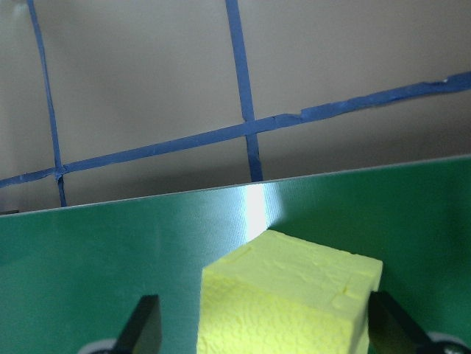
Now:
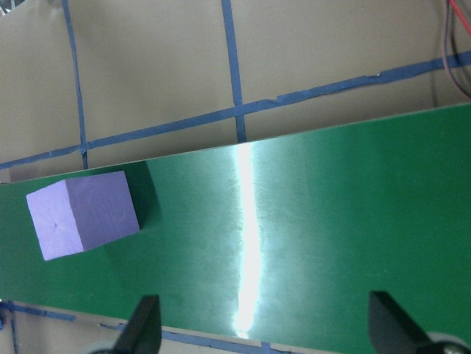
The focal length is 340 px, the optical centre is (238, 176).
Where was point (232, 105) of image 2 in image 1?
[241, 122]
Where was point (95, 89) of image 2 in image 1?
[69, 101]
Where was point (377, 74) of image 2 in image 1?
[444, 79]
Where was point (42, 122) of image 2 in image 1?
[10, 141]
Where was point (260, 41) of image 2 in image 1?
[277, 38]
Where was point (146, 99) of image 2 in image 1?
[131, 113]
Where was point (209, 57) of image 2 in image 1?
[209, 60]
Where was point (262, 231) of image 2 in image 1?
hidden
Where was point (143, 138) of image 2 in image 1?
[130, 161]
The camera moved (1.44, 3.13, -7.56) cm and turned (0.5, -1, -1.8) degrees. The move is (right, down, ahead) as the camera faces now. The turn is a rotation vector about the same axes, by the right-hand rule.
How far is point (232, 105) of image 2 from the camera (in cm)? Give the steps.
Same point in image 1: (241, 122)
Lens distortion: small
With the camera's turn undone = (241, 122) rotated by (-0.5, 1, 1.8) degrees = (249, 125)
Disparity in y = 125 - 105 = 20 px
Pixels from centre = 125 - 176 = -51 px
Depth = (focal length × move down - pixels from centre × move ahead) / disparity = (340 × 3.13 - (-51) × (-7.56)) / 20 = (1064.2 - 385.56) / 20 = 678.64 / 20 = 33.9 cm
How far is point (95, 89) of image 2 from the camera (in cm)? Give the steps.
Same point in image 1: (69, 101)
Lens distortion: small
With the camera's turn undone = (69, 101) rotated by (-0.5, 1, 1.8) degrees = (79, 100)
Disparity in x = 79 - 95 = -16 px
Pixels from centre = 79 - 238 = -159 px
Depth = (focal length × move right - pixels from centre × move ahead) / disparity = (340 × 1.44 - (-159) × (-7.56)) / (-16) = (489.6 - 1202.04) / (-16) = -712.44 / (-16) = 44.5 cm
